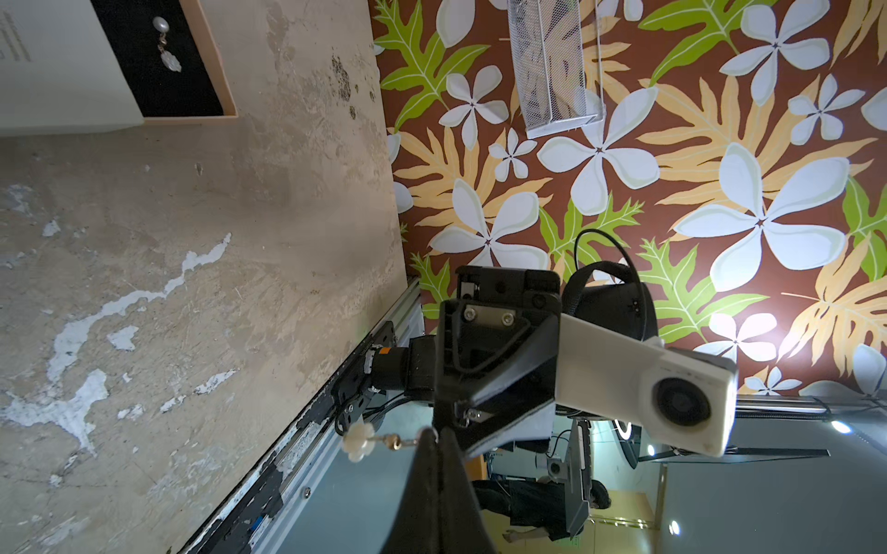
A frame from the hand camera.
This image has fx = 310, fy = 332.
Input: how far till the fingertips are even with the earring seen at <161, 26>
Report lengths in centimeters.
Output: Measured along the approach axis, the fingertips are short of the earring seen at <161, 26> by 19.0 cm.
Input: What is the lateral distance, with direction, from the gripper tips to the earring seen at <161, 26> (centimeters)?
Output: The lateral move that lines the hand up with the earring seen at <161, 26> is 18.4 cm left.
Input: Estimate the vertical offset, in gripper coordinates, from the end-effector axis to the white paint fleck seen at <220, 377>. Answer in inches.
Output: The gripper's vertical error to the white paint fleck seen at <220, 377>, expressed in its own frame, is 4.1 in down.
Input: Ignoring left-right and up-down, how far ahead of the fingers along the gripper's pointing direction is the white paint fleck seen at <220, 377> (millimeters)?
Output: Counting only the direction the gripper points, the white paint fleck seen at <220, 377> is ahead of the jaw tips by 134 mm.
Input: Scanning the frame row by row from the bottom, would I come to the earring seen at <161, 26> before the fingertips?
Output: No.
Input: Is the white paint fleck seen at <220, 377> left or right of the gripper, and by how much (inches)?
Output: The arm's lateral step to align the jaws with the white paint fleck seen at <220, 377> is 7.3 in left.
